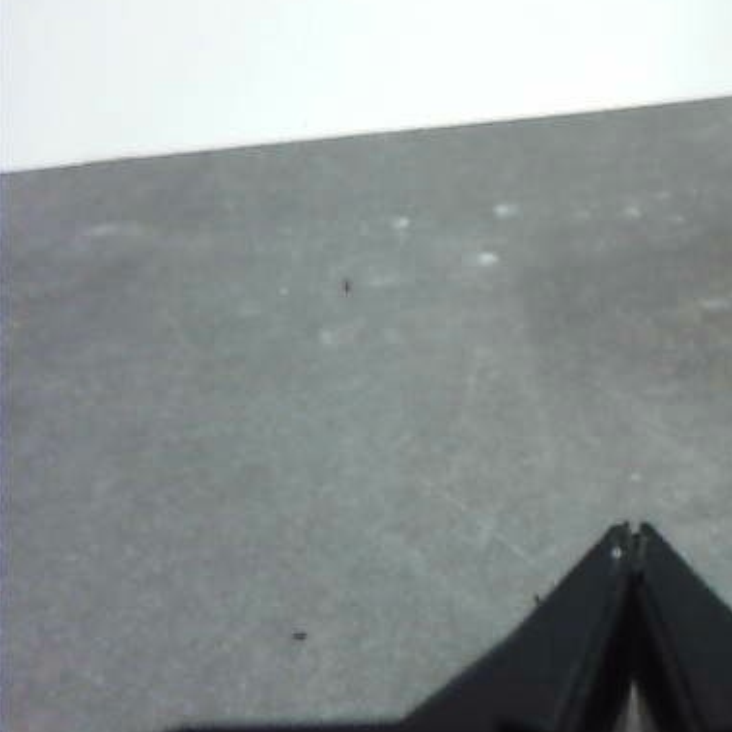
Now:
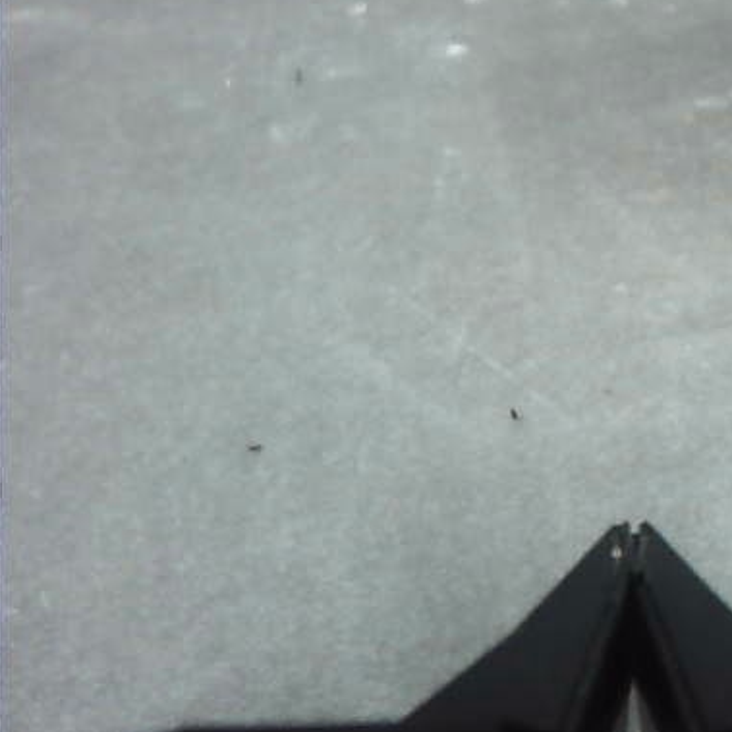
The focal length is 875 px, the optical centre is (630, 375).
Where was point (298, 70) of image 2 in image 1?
[346, 279]
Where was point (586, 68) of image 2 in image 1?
[603, 273]
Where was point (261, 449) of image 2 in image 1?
[305, 636]
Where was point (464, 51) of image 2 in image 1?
[495, 259]
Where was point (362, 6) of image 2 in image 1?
[405, 220]
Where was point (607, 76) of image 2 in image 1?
[622, 280]
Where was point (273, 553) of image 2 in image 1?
out of view
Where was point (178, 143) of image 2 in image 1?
[238, 348]
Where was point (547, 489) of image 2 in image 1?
hidden
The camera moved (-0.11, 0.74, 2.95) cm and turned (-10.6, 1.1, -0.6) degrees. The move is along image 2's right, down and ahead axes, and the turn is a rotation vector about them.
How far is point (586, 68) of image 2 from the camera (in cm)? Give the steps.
Same point in image 1: (603, 273)
Lens distortion: small
Corrected for the turn = (603, 273) rotated by (10.6, -1.1, 0.6) degrees = (587, 103)
Disparity in y = 103 − 68 = 35 px
Pixels from centre = 103 − 375 = -272 px
Depth = (focal length × move down − pixels from centre × move ahead) / disparity = (875 × 0.74 − (-272) × 2.95) / 35 = (647.5 − (-802.4)) / 35 = 1449.9 / 35 = 41.4 cm
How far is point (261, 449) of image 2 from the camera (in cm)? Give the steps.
Same point in image 1: (305, 636)
Lens distortion: small
Corrected for the turn = (305, 636) rotated by (10.6, -1.1, 0.6) degrees = (296, 465)
Disparity in x = 296 − 261 = 35 px
Pixels from centre = 296 − 630 = -334 px
Depth = (focal length × move right − pixels from centre × move ahead) / disparity = (875 × (-0.11) − (-334) × 2.95) / 35 = (-96.25 − (-985.3)) / 35 = 889.05 / 35 = 25.4 cm
